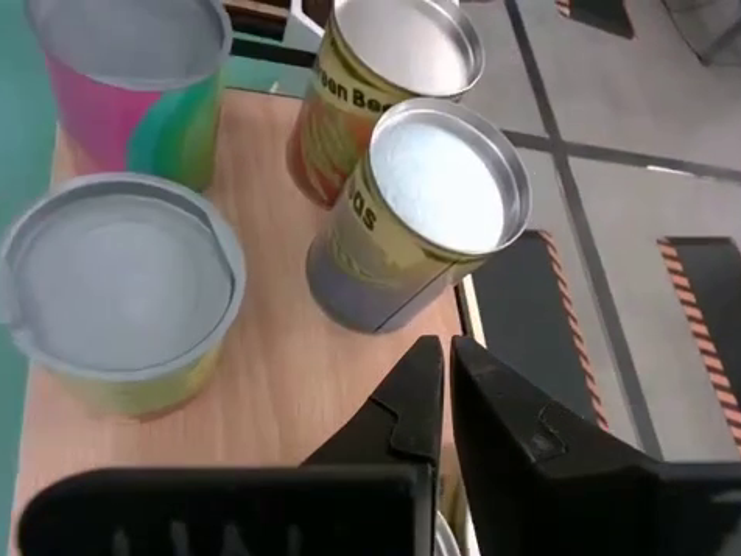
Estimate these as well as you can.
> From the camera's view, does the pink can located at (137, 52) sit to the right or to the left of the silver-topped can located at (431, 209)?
left
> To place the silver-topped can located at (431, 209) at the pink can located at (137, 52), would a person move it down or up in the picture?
up
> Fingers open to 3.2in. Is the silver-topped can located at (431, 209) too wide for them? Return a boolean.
false
